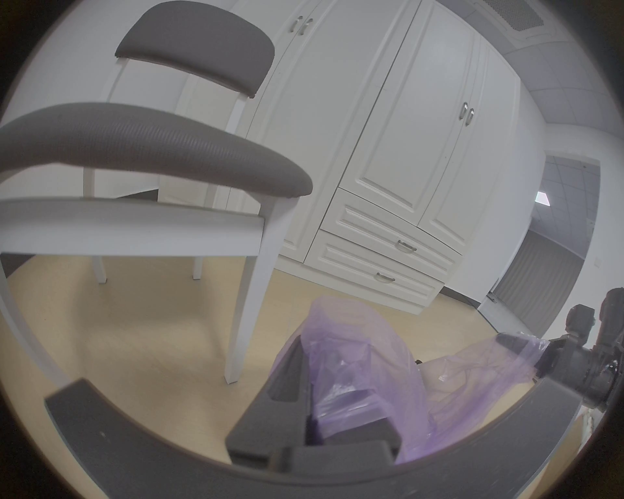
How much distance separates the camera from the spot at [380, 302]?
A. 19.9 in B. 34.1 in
B. 34.1 in

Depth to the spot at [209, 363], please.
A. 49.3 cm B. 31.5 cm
B. 31.5 cm

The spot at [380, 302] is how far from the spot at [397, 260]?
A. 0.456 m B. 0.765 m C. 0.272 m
C. 0.272 m

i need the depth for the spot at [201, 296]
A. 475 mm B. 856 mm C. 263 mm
A. 475 mm

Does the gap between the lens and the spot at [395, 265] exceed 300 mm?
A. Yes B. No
A. Yes

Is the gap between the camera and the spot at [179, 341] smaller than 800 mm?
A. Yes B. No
A. Yes

